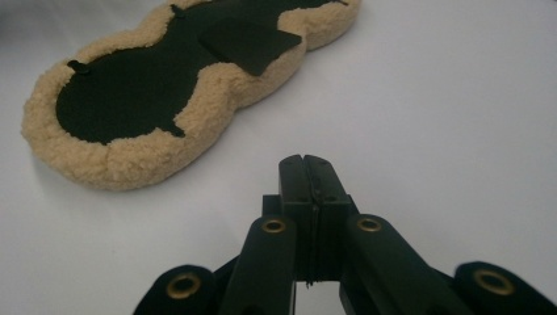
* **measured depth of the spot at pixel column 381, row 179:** 18.3 cm.
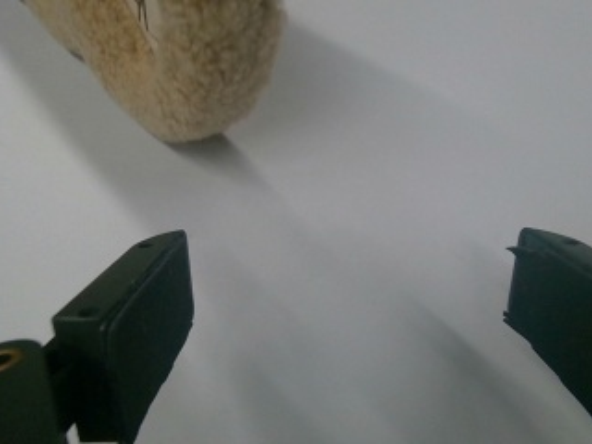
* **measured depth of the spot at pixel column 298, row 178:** 15.8 cm.
